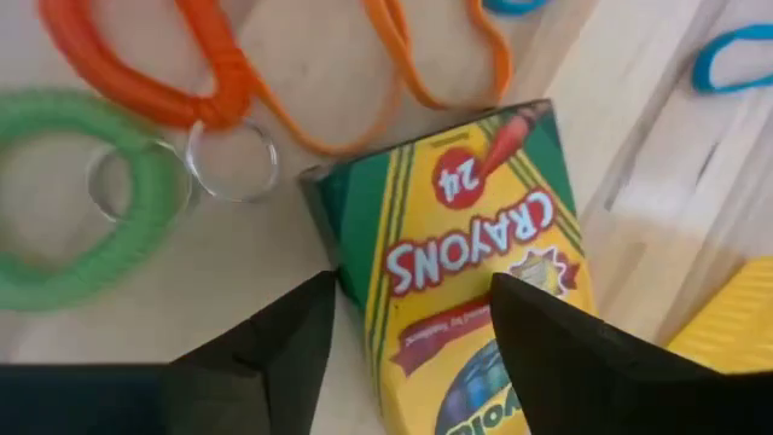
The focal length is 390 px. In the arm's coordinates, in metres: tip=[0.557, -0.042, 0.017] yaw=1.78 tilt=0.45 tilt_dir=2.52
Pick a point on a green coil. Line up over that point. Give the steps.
Green coil: pixel (41, 110)
Where the gripper would land: (421, 286)
Gap right in the picture ≈ -0.092 m
Gap up in the picture ≈ 0.045 m
Picture right, in the arm's axes = (cos(yaw), sin(yaw)) = (cos(1.78), sin(1.78)) = (-0.208, 0.978)
Picture up, in the arm's axes = (-sin(yaw), cos(yaw)) = (-0.978, -0.208)
Move = gap right * picture right + gap up * picture up = -0.092 * (-0.208, 0.978) + 0.045 * (-0.978, -0.208) = (-0.025, -0.099) m
Goal = tip + move = (0.557, -0.042) + (-0.025, -0.099) = (0.532, -0.141) m
Length of the move = sqrt((-0.025)^2 + (-0.099)^2) = 0.102 m
Lined up before the move (within 0.02 m)? 0.102 >= 0.02, so no
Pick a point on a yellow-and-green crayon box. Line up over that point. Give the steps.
Yellow-and-green crayon box: pixel (443, 210)
Where the gripper would land: (421, 286)
Gap right in the picture ≈ 0.001 m
Gap up in the picture ≈ 0.021 m
Picture right, in the arm's axes = (cos(yaw), sin(yaw)) = (cos(1.78), sin(1.78)) = (-0.208, 0.978)
Picture up, in the arm's axes = (-sin(yaw), cos(yaw)) = (-0.978, -0.208)
Move = gap right * picture right + gap up * picture up = 0.001 * (-0.208, 0.978) + 0.021 * (-0.978, -0.208) = (-0.021, -0.003) m
Goal = tip + move = (0.557, -0.042) + (-0.021, -0.003) = (0.536, -0.045) m
Length of the move = sqrt((-0.021)^2 + (-0.003)^2) = 0.021 m
Lined up before the move (within 0.02 m)? 0.021 >= 0.02, so no
